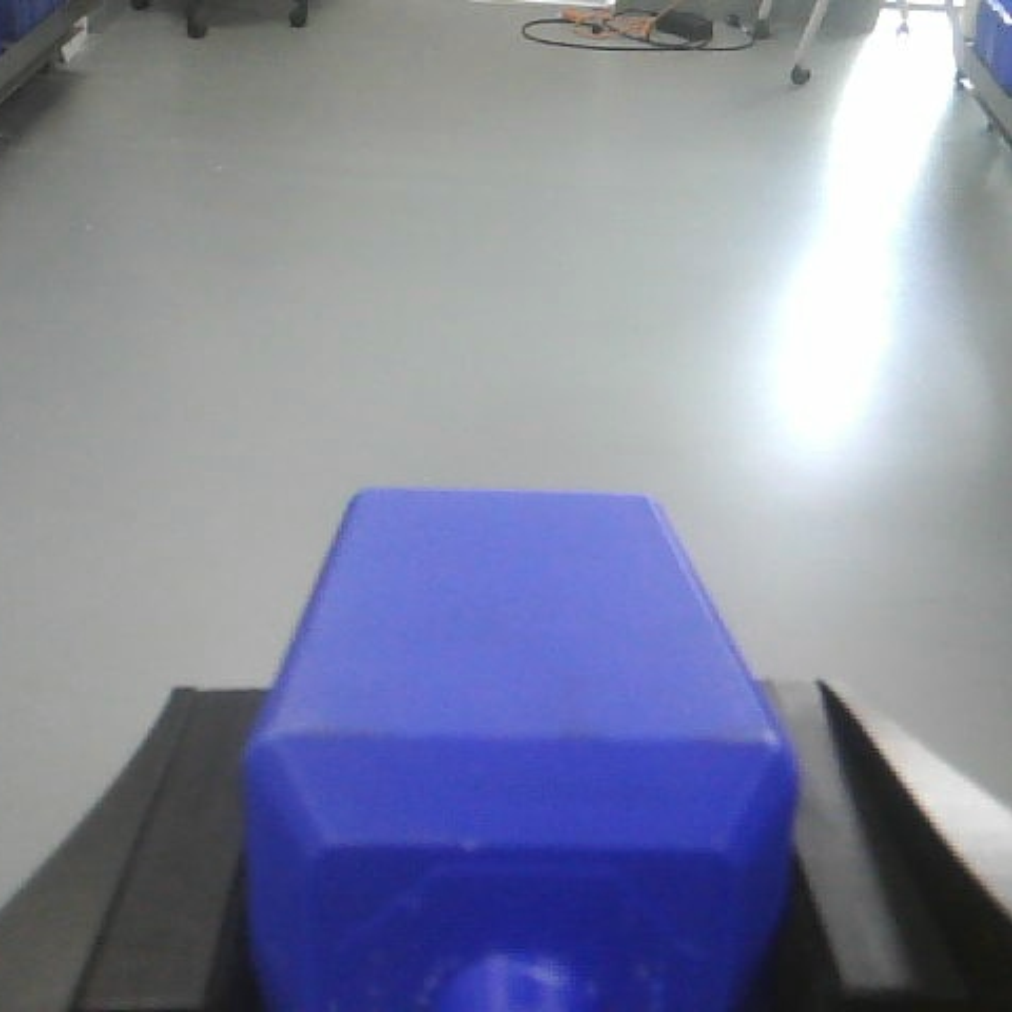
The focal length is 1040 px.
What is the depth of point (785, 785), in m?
0.081
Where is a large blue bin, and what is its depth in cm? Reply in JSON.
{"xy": [519, 764], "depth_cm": 8.0}
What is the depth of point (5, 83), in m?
2.493
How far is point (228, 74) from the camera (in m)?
3.079
